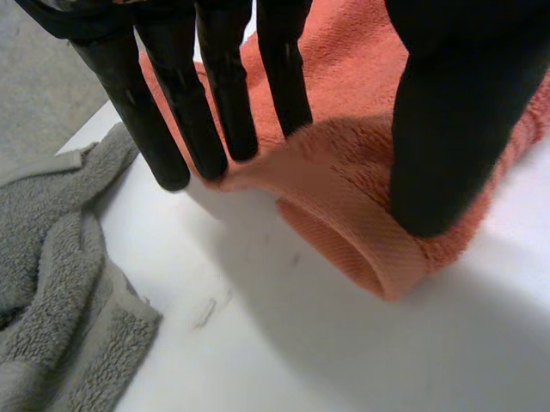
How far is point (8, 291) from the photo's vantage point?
0.24 metres

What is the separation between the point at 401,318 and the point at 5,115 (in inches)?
26.21

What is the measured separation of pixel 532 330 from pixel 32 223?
29.8cm

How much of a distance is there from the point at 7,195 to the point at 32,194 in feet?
0.08

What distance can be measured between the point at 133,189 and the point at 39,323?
5.55 inches

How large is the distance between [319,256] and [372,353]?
4.8 cm

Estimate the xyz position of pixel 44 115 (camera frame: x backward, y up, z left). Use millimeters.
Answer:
(-567, 159, 393)

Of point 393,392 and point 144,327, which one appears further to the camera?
point 144,327

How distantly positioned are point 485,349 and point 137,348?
0.15 metres

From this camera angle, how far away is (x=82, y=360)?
0.18 m

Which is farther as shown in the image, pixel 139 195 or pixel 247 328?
pixel 139 195

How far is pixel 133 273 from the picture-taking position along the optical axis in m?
0.22

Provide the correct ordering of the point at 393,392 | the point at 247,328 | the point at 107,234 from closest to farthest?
the point at 393,392 < the point at 247,328 < the point at 107,234

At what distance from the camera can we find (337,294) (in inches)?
5.48

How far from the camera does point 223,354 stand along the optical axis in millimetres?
151

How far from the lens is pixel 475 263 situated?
0.12 metres

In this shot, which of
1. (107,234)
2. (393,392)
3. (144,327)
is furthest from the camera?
(107,234)

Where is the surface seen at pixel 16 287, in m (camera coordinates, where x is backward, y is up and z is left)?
(-0.240, -0.057, 0.186)

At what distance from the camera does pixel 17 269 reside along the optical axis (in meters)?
0.24

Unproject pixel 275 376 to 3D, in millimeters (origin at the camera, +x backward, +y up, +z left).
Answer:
(-133, -67, 0)

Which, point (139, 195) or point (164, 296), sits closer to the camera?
point (164, 296)

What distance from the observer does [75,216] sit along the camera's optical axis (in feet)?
0.87

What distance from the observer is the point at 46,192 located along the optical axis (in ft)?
0.88
